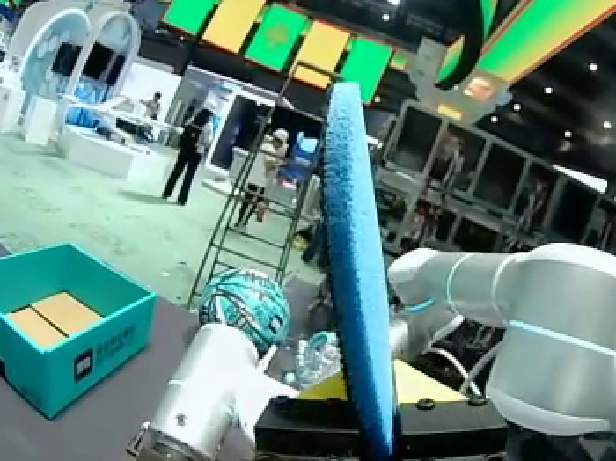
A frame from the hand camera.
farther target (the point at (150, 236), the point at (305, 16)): point at (305, 16)
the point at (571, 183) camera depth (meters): 2.05
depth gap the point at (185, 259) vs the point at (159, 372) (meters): 2.84
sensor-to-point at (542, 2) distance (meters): 3.61
